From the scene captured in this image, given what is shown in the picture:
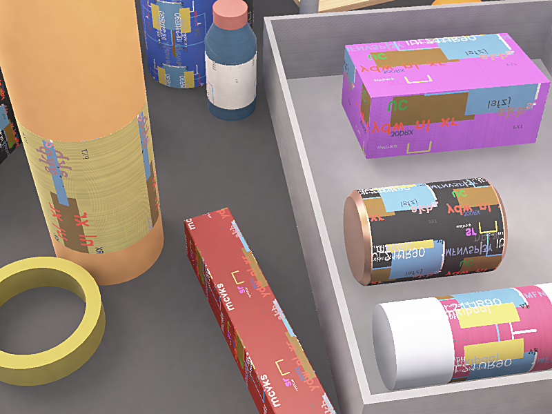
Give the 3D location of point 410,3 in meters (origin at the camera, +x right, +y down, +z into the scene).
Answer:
(0.153, -0.231, 0.880)

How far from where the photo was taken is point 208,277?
1.870 ft

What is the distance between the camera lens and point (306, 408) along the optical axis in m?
0.496

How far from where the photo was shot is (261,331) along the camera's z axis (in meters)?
0.533

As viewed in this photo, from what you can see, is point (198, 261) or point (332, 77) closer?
point (198, 261)

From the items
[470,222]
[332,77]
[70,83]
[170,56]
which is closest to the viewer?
[70,83]

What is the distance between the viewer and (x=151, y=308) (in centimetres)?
59.6

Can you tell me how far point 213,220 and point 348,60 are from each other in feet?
0.706

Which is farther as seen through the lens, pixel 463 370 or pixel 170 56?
pixel 170 56

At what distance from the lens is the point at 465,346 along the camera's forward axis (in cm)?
51.7

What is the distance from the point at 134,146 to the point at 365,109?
0.750 feet

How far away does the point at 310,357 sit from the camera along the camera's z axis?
0.571 m

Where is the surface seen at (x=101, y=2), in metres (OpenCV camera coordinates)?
(-0.099, -0.116, 0.441)

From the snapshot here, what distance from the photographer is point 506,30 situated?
778 millimetres

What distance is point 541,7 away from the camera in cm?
76.4

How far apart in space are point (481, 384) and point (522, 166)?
290 mm

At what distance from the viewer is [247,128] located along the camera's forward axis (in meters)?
0.734

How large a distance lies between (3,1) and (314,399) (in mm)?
305

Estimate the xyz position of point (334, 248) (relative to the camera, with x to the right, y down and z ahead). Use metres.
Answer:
(0.048, 0.034, 0.637)

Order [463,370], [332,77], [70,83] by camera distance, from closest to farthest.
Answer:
[70,83] < [463,370] < [332,77]

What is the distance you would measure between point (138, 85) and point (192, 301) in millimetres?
184

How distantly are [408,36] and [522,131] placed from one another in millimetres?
152
